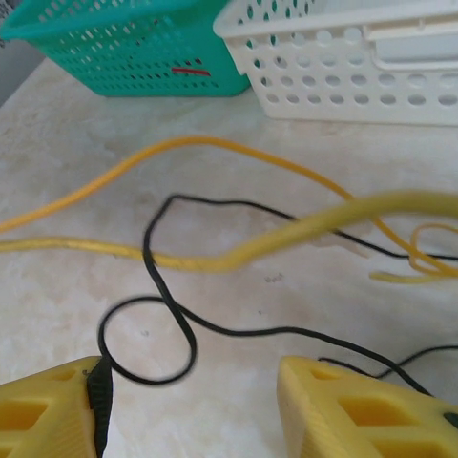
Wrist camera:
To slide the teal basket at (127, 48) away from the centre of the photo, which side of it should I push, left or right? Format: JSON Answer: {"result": "right"}
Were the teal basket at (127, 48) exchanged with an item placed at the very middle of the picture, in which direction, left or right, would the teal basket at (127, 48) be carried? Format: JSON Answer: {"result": "right"}
